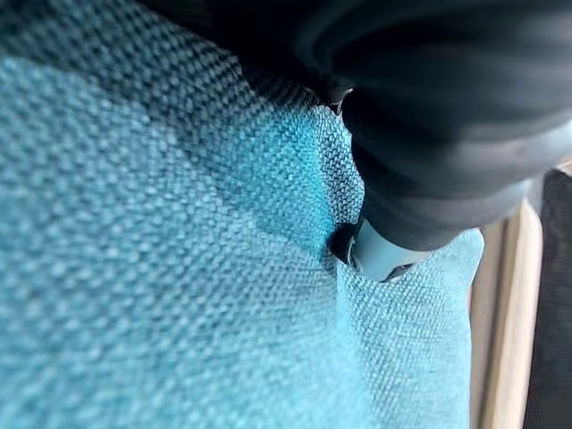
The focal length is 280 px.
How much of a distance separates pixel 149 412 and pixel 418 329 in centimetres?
10.6

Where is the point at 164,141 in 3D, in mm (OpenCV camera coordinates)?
(-34, -24, 75)

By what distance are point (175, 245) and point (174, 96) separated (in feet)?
0.14

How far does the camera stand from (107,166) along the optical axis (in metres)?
0.07

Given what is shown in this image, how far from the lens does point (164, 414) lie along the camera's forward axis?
0.07 metres

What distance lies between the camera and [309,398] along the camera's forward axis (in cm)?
10.3

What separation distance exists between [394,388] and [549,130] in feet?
0.34

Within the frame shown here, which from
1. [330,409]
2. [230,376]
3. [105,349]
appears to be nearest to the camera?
[105,349]

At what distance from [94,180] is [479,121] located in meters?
0.08

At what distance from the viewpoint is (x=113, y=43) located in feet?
0.23

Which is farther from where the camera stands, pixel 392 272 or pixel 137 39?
pixel 392 272

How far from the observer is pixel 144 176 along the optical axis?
71 mm

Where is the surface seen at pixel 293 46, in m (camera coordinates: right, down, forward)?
(0.000, -0.045, 0.069)

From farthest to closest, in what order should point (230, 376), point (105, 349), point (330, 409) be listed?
point (330, 409) > point (230, 376) > point (105, 349)

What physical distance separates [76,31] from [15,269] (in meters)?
0.05

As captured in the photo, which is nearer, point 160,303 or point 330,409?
point 160,303

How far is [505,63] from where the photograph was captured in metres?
0.04

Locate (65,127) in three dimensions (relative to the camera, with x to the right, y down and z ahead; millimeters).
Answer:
(-49, -22, 61)

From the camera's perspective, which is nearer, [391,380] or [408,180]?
[408,180]

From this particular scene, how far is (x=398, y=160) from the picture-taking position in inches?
2.58

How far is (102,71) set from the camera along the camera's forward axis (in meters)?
0.07

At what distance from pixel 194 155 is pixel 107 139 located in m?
0.02

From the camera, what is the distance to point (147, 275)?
6.9cm
